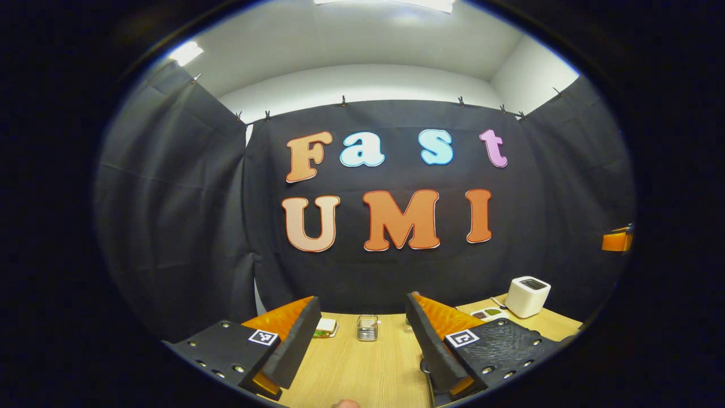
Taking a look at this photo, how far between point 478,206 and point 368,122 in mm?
748

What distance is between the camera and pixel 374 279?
830mm

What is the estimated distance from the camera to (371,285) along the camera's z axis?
0.832 metres

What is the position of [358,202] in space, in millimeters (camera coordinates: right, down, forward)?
(-20, -28, 832)

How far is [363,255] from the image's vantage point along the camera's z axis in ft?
2.725

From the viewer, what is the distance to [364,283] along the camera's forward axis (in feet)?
2.734

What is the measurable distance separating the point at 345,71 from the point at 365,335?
1.796m

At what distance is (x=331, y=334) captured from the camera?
1.740 feet

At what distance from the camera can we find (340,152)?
0.855 m

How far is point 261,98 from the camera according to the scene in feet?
3.483

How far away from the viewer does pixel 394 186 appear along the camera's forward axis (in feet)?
2.681

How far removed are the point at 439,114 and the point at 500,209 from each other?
66.7 centimetres

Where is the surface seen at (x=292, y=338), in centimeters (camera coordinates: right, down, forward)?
(-3.7, 7.7, 6.5)

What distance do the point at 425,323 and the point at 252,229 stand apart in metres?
1.006

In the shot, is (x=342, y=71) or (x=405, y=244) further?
(x=342, y=71)

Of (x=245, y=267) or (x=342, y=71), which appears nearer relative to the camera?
(x=245, y=267)

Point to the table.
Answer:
[363,368]
